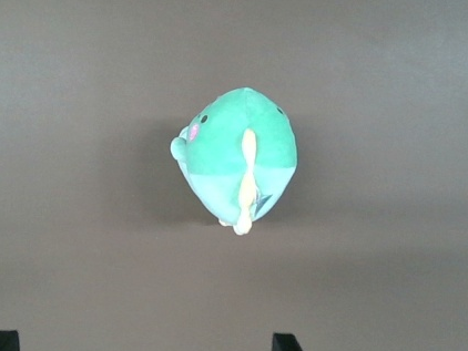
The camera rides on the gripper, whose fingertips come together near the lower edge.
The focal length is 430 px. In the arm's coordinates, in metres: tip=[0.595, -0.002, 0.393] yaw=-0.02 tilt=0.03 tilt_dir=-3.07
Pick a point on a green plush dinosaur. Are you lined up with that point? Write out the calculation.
Green plush dinosaur: at (235, 153)
Where the gripper would land: (175, 197)
Error right in the image ≈ 0.057 m
Error up in the image ≈ 0.064 m
Image right, in the arm's axes = (cos(yaw), sin(yaw)) = (cos(-0.02), sin(-0.02)) = (1.000, -0.020)
Image up, in the arm's axes = (-sin(yaw), cos(yaw)) = (0.020, 1.000)
Move = error right * image right + error up * image up = 0.057 * (1.000, -0.020) + 0.064 * (0.020, 1.000) = (0.058, 0.063) m
Target = tip + move = (0.595, -0.002) + (0.058, 0.063) = (0.653, 0.061) m
Length of the move = sqrt(0.058^2 + 0.063^2) = 0.086 m
Lined up (within 0.02 m)? 0.086 >= 0.02, so no
